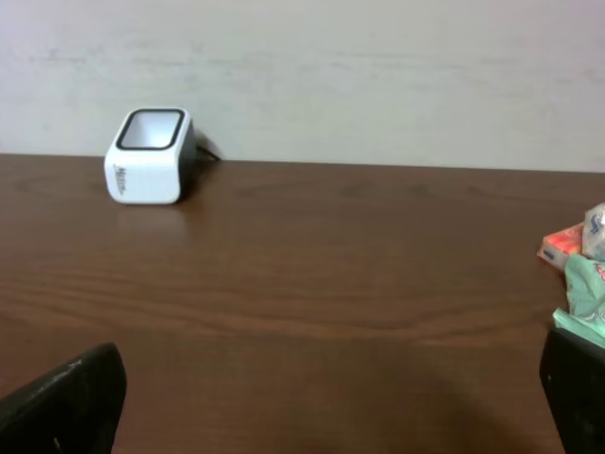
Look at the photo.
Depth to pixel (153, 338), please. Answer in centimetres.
approx. 32.1 centimeters
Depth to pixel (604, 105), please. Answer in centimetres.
approx. 51.5 centimeters
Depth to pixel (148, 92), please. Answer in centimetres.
approx. 58.4 centimeters
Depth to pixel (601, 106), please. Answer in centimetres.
approx. 51.6 centimeters
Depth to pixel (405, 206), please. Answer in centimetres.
approx. 48.6 centimeters
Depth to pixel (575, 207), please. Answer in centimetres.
approx. 47.6 centimeters
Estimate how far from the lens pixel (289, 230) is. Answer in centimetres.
approx. 44.8 centimeters
